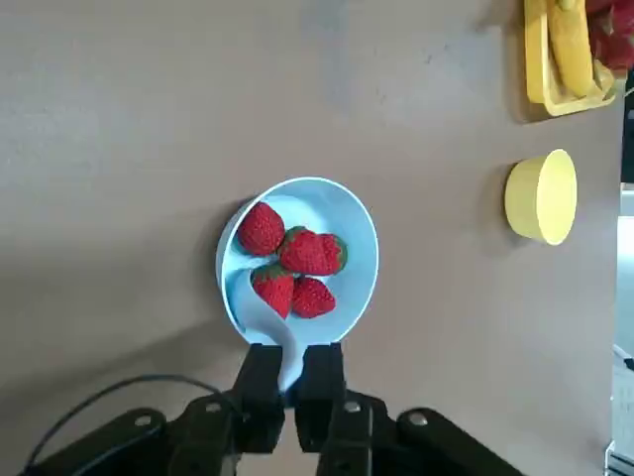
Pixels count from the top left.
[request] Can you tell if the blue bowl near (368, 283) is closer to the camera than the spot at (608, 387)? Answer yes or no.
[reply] yes
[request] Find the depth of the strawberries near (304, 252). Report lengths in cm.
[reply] approx. 25.6 centimeters
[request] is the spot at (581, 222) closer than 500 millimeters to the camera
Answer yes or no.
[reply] no
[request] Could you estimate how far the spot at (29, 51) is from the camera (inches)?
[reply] approx. 7.6 inches
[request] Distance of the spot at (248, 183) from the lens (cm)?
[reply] approx. 27.0 centimeters
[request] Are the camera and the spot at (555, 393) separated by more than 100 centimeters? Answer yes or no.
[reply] no
